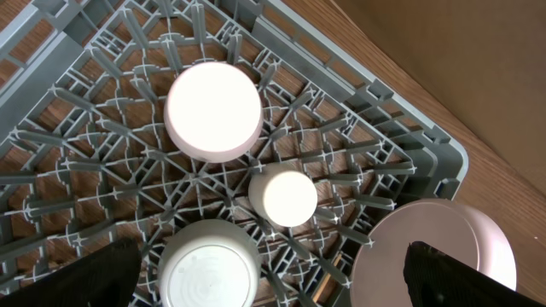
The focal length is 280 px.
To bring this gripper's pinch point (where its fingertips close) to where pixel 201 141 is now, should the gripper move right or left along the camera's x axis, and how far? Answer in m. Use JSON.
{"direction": "left", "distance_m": 0.075}

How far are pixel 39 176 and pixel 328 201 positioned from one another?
36.9 cm

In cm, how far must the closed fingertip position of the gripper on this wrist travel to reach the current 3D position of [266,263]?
30.2

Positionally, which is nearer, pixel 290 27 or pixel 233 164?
pixel 290 27

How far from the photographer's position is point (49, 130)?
1.099 feet

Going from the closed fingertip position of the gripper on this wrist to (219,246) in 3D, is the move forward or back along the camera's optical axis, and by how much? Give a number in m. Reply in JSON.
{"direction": "forward", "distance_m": 0.189}

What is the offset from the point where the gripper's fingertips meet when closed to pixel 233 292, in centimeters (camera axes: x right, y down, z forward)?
(-4.1, 10.9, 19.0)

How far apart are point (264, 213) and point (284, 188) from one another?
0.036 m

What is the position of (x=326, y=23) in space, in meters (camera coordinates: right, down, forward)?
(0.082, -0.207, 0.435)

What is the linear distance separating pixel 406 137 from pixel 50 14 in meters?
0.448

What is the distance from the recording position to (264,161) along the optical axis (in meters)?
0.388

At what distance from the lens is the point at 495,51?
328 millimetres

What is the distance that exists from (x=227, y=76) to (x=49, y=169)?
0.806ft

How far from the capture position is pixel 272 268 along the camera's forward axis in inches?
14.84

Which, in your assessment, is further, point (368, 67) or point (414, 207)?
point (368, 67)

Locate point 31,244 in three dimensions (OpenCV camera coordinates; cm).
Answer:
(-27.3, 10.1, 30.8)

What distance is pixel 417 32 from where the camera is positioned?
15.19 inches

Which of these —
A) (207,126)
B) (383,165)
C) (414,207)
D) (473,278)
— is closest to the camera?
(473,278)

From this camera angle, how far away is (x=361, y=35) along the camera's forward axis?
445 millimetres

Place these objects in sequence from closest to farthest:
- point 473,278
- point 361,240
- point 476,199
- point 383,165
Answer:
1. point 473,278
2. point 361,240
3. point 383,165
4. point 476,199

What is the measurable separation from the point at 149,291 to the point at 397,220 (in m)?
0.323

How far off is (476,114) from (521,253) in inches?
10.51

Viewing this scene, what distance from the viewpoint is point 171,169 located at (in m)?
0.361

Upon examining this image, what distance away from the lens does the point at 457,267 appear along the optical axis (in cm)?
7.2

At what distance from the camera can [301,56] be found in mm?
360

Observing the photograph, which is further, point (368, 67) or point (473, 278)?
point (368, 67)

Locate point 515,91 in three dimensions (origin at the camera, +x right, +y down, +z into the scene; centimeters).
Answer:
(31.3, -8.2, 35.5)
